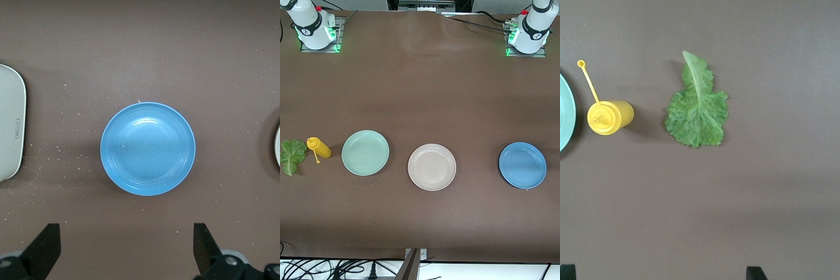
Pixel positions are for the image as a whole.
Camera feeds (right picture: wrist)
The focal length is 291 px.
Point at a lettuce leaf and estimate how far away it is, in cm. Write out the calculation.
Pixel: (698, 110)
Edges: (688, 145), (710, 70)
Span in the image = sqrt((710 - 688)^2 + (145 - 70)^2) = 78 px
Physical span: about 13.9 cm
Distance from the camera = focal length * physical span / span in the image = 291 * 13.9 / 78 = 51.9 cm
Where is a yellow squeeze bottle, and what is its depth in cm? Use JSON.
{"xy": [611, 117], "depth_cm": 39.3}
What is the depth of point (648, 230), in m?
0.590
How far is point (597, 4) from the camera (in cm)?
49.7
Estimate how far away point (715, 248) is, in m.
0.602
